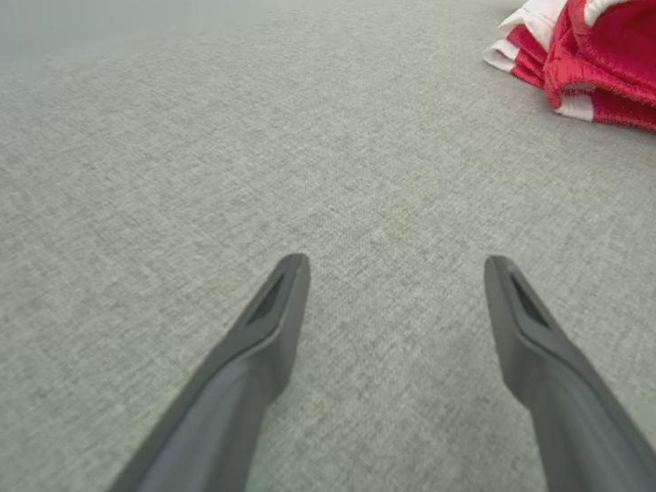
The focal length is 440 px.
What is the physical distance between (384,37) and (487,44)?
6.6 cm

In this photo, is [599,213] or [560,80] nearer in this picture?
[599,213]

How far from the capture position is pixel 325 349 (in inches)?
4.10

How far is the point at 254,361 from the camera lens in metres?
0.080

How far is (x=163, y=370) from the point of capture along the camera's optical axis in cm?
10.0

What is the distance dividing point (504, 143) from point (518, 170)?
19 millimetres

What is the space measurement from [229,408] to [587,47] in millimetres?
213

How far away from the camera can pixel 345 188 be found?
148mm

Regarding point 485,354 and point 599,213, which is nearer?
point 485,354

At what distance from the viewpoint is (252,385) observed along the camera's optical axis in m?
0.078

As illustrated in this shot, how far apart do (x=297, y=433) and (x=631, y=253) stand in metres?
0.120

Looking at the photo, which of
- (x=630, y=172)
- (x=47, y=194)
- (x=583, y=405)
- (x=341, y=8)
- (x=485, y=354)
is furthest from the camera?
(x=341, y=8)

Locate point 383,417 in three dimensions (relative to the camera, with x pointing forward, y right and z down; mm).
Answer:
(92, 12, 36)

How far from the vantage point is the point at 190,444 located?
66 mm

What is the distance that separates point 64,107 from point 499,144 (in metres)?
0.180

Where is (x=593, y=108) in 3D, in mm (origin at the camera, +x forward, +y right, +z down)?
(195, 129, -67)

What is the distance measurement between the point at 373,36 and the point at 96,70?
6.10 inches

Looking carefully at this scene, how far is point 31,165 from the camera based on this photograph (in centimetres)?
15.6

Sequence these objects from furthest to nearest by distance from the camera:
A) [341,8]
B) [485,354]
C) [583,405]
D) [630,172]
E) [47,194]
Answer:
1. [341,8]
2. [630,172]
3. [47,194]
4. [485,354]
5. [583,405]

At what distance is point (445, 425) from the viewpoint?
91mm

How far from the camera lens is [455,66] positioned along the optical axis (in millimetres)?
234

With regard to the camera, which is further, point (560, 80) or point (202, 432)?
point (560, 80)

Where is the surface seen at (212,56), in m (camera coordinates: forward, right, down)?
(0.238, -0.059, -0.101)
